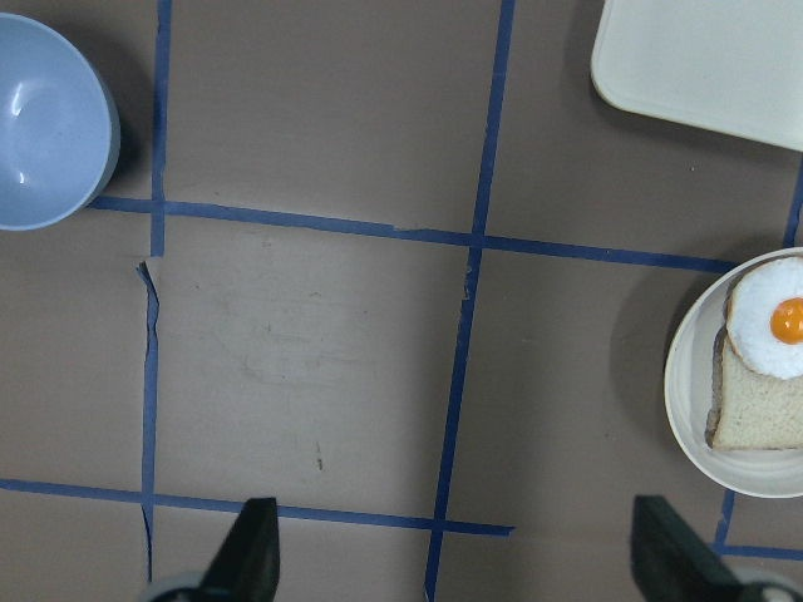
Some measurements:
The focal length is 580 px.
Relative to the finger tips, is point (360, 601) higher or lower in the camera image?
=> Lower.
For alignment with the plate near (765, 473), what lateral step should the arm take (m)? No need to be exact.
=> Right: 0.28 meters.
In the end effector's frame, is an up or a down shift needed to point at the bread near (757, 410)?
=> Down.
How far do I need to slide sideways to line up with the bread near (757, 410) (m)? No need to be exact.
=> Right: 0.26 meters.
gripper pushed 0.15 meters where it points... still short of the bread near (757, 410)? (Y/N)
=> Y.
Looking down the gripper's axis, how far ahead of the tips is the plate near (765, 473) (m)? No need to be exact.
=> 0.30 meters.
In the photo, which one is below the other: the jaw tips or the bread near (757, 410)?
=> The jaw tips.
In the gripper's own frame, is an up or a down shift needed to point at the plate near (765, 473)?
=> Down.
